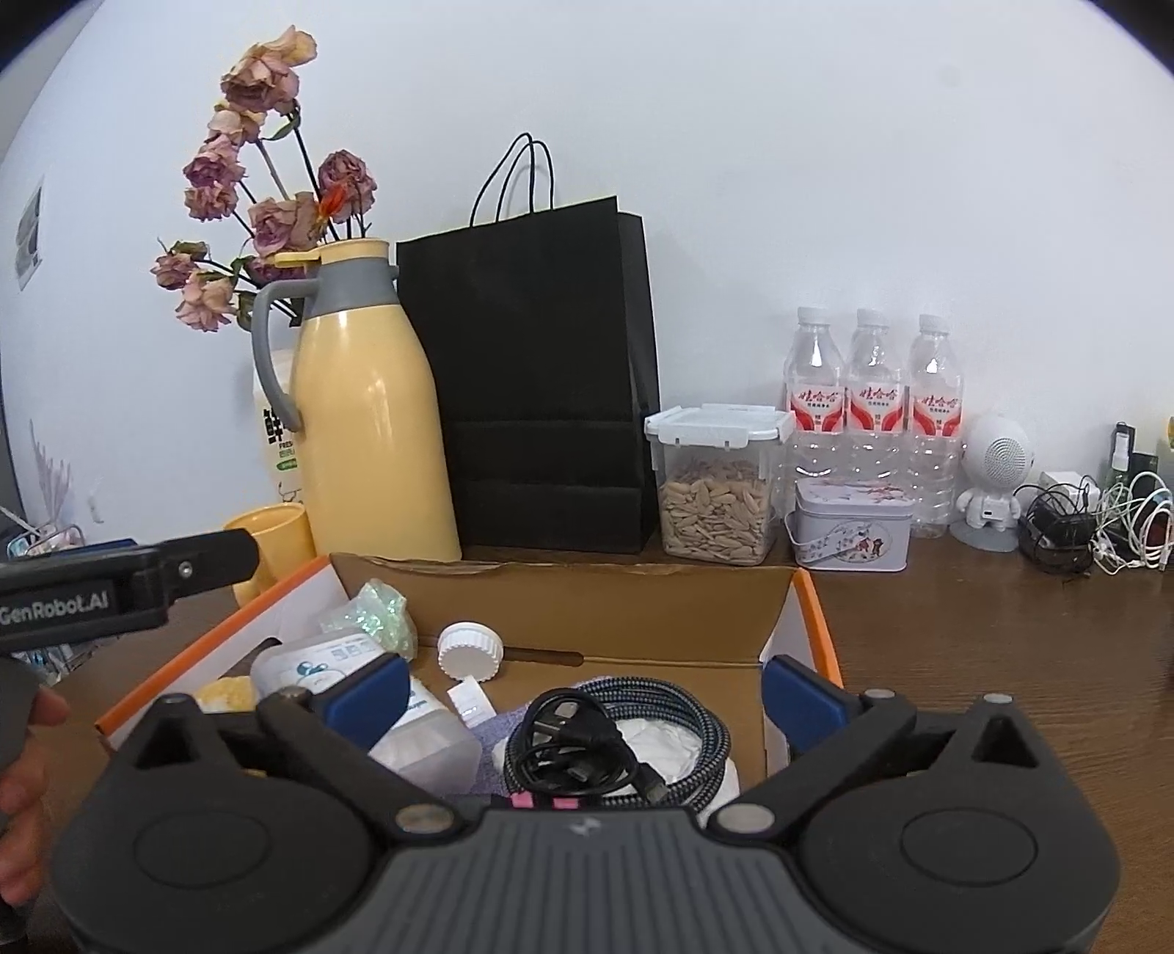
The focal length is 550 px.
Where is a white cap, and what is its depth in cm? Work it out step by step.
Location: (467, 647)
Edges: (437, 648), (502, 654)
Apparent size = sqrt((502 - 437)^2 + (654 - 648)^2) = 65 px
Real size ≈ 4.0 cm
Distance from the camera = focal length * real size / apparent size = 550 * 4.0 / 65 = 33.8 cm
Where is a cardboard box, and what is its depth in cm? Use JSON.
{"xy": [695, 627], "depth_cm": 32.5}
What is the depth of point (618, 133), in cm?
47.3
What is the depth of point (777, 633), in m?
0.304
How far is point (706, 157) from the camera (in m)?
0.459
